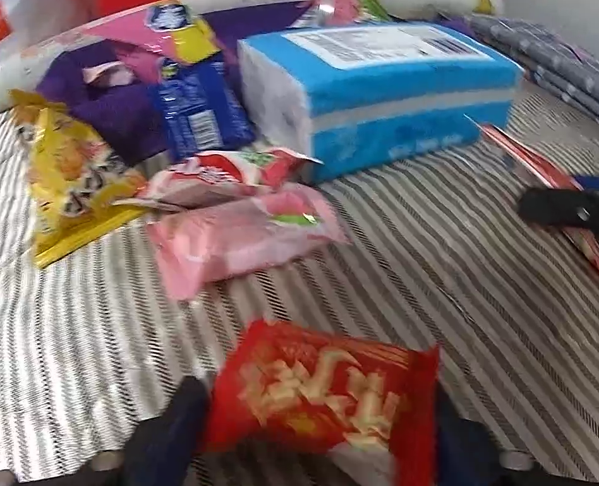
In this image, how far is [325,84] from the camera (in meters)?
0.158

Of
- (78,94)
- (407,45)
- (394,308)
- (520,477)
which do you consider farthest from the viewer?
(78,94)

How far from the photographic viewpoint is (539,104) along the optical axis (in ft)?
0.962

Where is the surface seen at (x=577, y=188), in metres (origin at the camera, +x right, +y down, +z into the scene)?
(0.134, -0.030, 0.152)

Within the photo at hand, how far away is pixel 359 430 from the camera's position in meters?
0.085

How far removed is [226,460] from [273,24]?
0.415 metres

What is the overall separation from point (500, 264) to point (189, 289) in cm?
13.1

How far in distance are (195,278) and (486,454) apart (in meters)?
0.105

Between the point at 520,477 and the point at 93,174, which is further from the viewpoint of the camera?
the point at 93,174

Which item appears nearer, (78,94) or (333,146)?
(333,146)

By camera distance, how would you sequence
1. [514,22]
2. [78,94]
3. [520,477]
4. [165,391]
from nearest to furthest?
[520,477] → [165,391] → [78,94] → [514,22]

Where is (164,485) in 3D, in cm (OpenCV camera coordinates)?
(-3.1, 5.3, 7.0)

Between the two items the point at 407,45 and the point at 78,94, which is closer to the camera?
the point at 407,45

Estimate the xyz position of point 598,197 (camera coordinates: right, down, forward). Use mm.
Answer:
(124, -23, 126)

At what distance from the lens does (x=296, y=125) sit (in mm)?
178

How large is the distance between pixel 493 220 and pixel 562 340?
7.0 centimetres

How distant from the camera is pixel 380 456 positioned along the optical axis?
8.2 centimetres

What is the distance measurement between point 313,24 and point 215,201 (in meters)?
0.273

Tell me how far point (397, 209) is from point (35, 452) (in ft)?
0.608

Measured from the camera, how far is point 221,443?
93 mm

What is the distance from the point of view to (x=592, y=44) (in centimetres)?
46.7

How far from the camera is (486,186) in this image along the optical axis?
19.6 cm

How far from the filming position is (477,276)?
0.153 m
